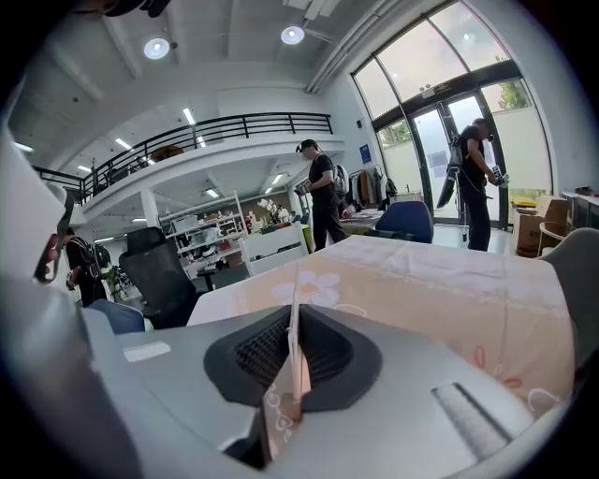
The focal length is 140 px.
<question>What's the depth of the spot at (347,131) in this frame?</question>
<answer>About 3372 mm.</answer>
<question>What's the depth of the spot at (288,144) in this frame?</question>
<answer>About 3178 mm.</answer>
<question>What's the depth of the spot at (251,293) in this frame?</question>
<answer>About 385 mm.</answer>
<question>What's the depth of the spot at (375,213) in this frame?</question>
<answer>About 2644 mm.</answer>
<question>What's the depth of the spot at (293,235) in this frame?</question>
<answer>About 821 mm.</answer>
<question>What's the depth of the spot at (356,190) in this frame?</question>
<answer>About 3347 mm.</answer>
